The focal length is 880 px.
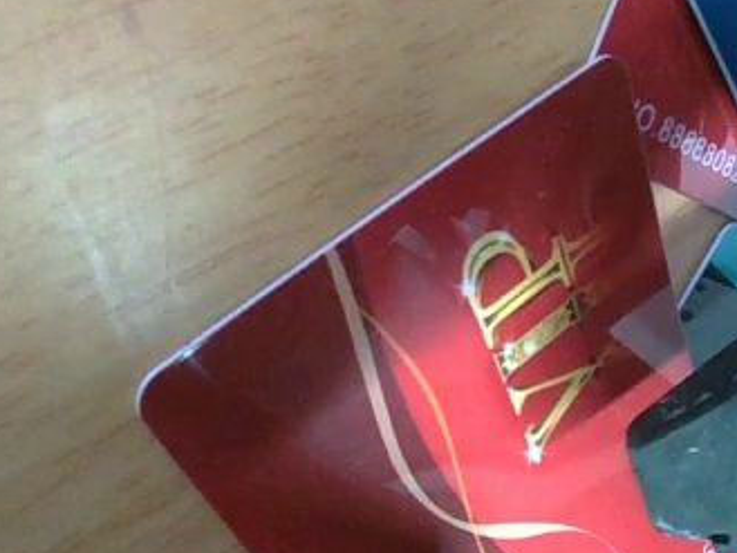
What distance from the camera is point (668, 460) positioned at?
0.083 m

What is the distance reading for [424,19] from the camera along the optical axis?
70 mm

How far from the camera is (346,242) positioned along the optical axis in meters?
0.073

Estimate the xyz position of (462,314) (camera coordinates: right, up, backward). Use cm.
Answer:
(0.9, -0.4, -8.3)

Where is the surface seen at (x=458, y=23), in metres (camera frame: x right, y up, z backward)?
(0.007, 0.020, -0.072)

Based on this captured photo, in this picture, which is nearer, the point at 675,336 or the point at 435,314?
the point at 435,314

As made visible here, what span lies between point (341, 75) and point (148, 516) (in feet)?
0.125

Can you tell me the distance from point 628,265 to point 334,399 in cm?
3.6

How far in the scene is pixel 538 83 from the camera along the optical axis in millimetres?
79

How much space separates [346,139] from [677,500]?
49mm

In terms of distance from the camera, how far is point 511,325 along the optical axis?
0.086 metres

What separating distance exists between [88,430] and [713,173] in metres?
0.071

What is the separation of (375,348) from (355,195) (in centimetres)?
1.4

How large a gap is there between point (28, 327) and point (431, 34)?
0.037 m

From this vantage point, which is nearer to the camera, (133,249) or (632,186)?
(133,249)

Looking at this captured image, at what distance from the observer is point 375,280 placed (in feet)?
0.249

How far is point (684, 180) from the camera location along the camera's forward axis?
95mm

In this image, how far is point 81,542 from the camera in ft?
0.226

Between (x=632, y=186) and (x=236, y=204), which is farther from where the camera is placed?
(x=632, y=186)

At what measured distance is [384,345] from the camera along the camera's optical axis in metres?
0.079

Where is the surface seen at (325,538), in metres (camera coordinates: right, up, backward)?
(-0.004, -0.025, -0.082)
